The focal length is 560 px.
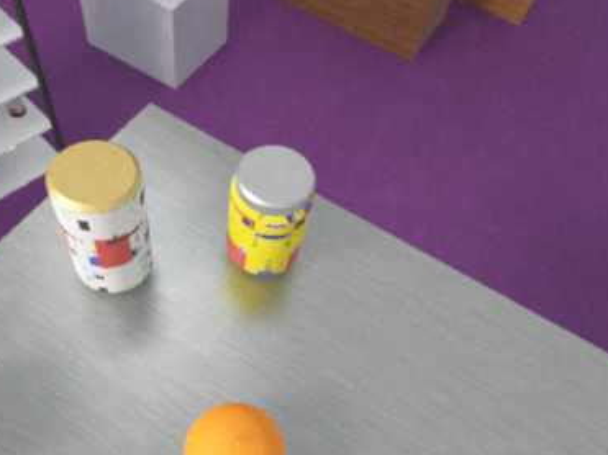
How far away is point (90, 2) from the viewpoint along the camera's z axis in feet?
6.128

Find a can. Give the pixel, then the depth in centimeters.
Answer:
(102, 213), 37.9 centimeters

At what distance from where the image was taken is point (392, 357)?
1.581 ft

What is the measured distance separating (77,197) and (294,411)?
0.232 m

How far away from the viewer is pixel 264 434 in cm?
36.5

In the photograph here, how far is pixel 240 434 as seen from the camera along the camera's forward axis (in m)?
0.358

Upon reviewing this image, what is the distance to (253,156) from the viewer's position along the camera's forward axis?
0.449m

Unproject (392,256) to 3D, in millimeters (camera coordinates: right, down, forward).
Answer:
(84, 28, 544)

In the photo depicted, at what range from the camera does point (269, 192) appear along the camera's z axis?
431 millimetres

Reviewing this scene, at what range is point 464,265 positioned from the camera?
5.668 feet

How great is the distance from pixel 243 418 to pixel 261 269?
155mm

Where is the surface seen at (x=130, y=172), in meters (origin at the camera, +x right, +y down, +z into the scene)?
(-0.123, -0.039, 0.397)

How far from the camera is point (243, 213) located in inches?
17.36

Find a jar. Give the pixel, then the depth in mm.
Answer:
[269, 208], 427 mm

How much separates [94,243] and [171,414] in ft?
0.476

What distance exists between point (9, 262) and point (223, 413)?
9.68 inches
